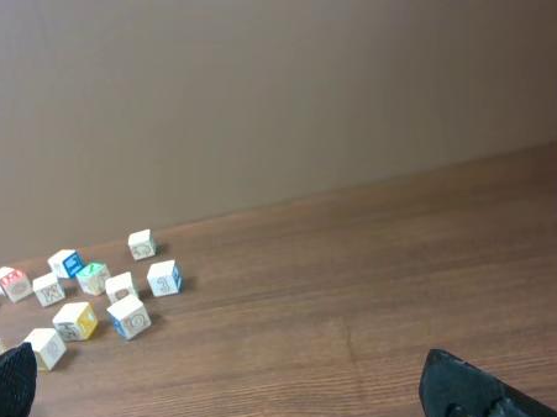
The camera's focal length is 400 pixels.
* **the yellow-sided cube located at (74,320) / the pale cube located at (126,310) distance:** 0.059 metres
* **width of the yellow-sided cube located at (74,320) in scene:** 0.045 metres
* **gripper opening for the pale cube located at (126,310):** 0.035 metres
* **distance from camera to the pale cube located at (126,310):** 0.407 metres
